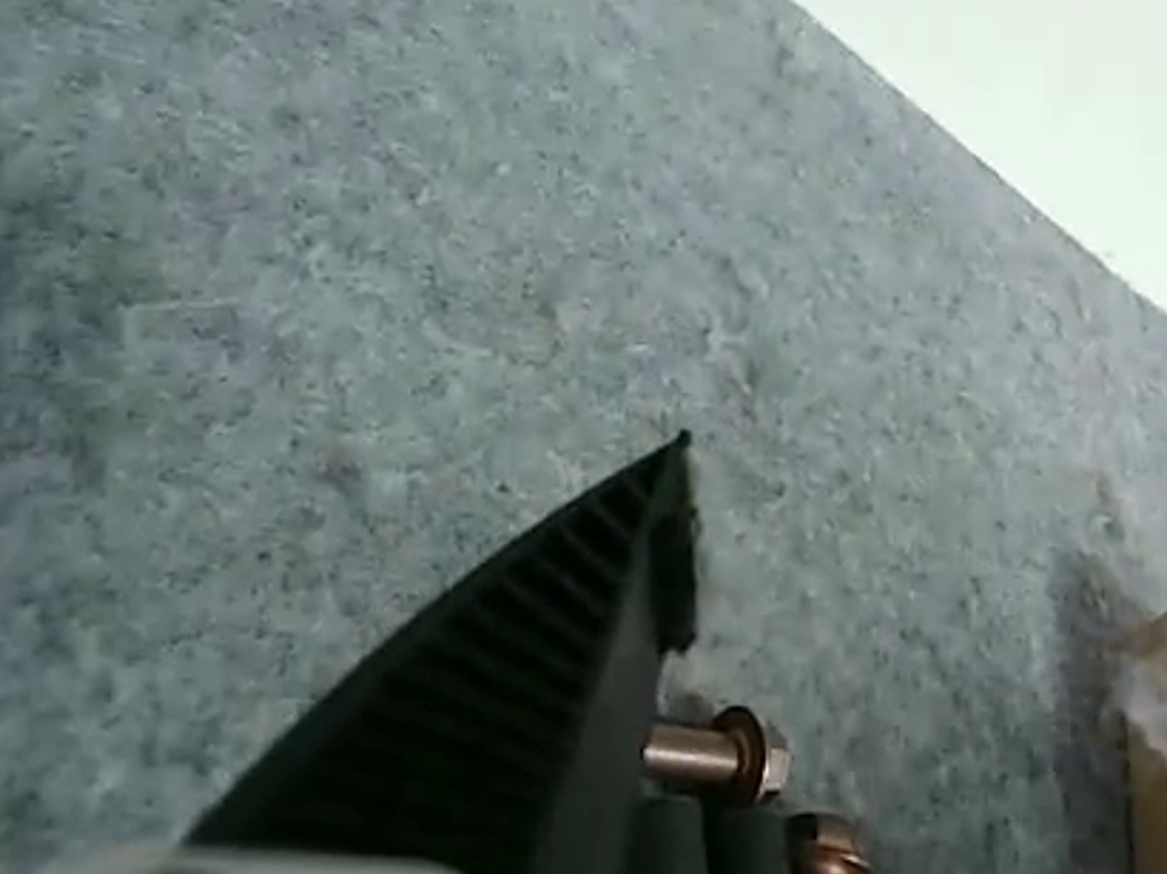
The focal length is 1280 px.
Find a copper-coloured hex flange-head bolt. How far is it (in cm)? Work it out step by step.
Location: (735, 761)
Edge pixels: (709, 793), (730, 708)
Size in the image = sqrt((730 - 709)**2 + (793 - 708)**2) = 88 px
Actual size ~ 1.8 cm
Depth = focal length * actual size / size in the image = 1280 * 1.8 / 88 = 26.2 cm
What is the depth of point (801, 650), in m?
0.292
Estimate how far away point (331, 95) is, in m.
0.280
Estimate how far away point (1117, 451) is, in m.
0.476
